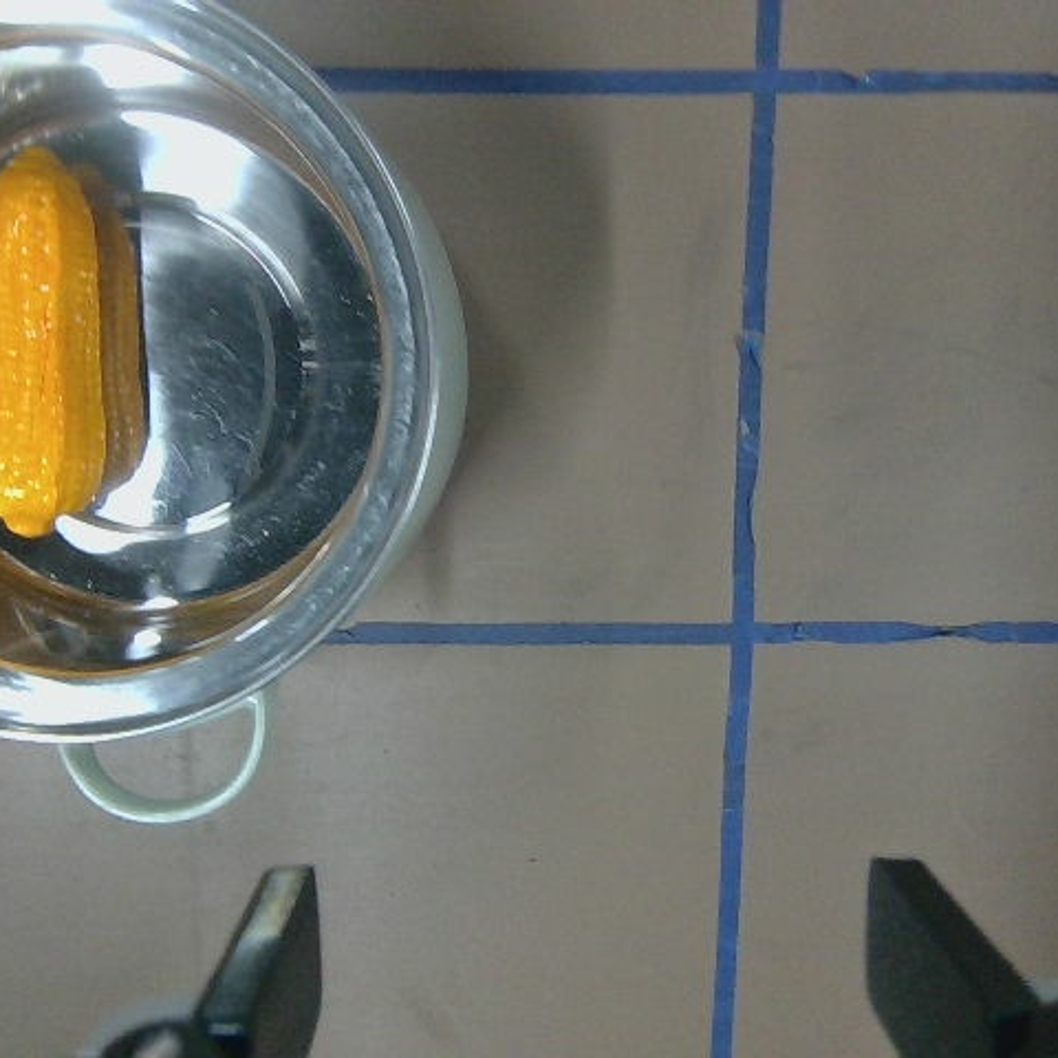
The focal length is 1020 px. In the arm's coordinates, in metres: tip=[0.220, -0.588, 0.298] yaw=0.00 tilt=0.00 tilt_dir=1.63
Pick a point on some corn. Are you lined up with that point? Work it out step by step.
Corn: pixel (34, 428)
Where the gripper would land: (541, 599)
Gap right in the picture ~ -0.179 m
Gap up in the picture ~ 0.080 m
Picture right, in the arm's axes = (cos(yaw), sin(yaw)) = (cos(0.00), sin(0.00)) = (1.000, 0.000)
Picture up, in the arm's axes = (-sin(yaw), cos(yaw)) = (0.000, 1.000)
Move = gap right * picture right + gap up * picture up = -0.179 * (1.000, 0.000) + 0.080 * (0.000, 1.000) = (-0.179, 0.080) m
New position = tip + move = (0.220, -0.588) + (-0.179, 0.080) = (0.041, -0.508) m
Distance to move = sqrt((-0.179)**2 + 0.080**2) = 0.196 m
Lined up (within 0.02 m)? 0.196 >= 0.02, so no
